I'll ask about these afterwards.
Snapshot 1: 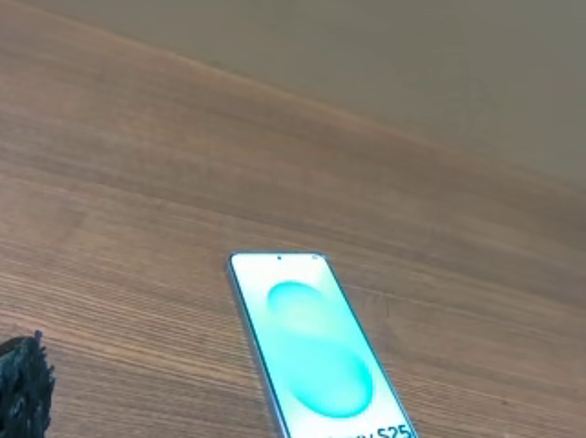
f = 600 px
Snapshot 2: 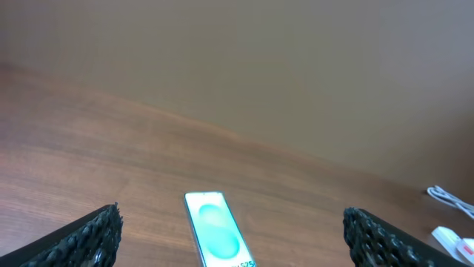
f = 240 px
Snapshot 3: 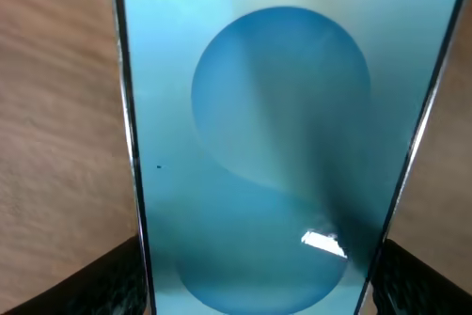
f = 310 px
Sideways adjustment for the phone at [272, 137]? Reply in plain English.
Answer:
Something like 3 mm right.
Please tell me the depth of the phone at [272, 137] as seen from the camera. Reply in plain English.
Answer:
I'd say 75 mm.
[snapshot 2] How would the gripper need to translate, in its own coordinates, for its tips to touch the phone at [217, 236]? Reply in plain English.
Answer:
Roughly 27 mm left, 204 mm down and 167 mm forward.
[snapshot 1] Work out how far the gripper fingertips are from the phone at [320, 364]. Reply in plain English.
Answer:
Looks like 237 mm.
